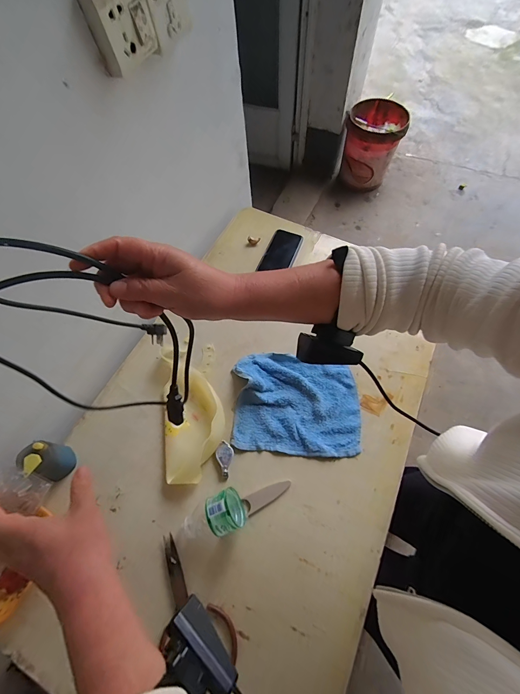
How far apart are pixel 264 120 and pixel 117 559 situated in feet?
6.237

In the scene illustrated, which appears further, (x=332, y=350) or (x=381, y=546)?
(x=381, y=546)

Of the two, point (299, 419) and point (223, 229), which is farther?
point (223, 229)

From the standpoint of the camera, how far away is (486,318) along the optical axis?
26.1 cm

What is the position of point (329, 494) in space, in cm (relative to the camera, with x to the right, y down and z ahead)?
(12.7, 26.4, 59.4)

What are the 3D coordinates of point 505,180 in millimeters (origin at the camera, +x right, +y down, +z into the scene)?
(1336, -915, 1624)

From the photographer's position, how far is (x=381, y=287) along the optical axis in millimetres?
306

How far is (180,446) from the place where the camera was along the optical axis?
23.98 inches

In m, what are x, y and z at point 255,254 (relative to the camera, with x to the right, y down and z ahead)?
(-0.012, -0.251, 0.809)

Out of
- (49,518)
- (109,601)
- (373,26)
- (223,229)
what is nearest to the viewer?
(109,601)

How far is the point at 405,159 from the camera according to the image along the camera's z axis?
1.748m

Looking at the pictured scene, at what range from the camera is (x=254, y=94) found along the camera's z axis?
146.5cm

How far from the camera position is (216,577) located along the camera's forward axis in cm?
54.1

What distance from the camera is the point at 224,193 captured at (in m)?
0.776

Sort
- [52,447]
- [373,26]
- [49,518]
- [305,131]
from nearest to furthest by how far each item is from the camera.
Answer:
1. [49,518]
2. [52,447]
3. [373,26]
4. [305,131]

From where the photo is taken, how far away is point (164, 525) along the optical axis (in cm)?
57.0

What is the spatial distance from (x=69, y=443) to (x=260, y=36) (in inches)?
68.09

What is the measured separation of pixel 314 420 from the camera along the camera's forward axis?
0.638m

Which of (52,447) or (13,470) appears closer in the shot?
(13,470)

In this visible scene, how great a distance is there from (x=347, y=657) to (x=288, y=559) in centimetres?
14.5

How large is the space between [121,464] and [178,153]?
2.036 feet

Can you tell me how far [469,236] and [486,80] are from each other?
1.031m

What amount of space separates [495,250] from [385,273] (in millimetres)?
1871
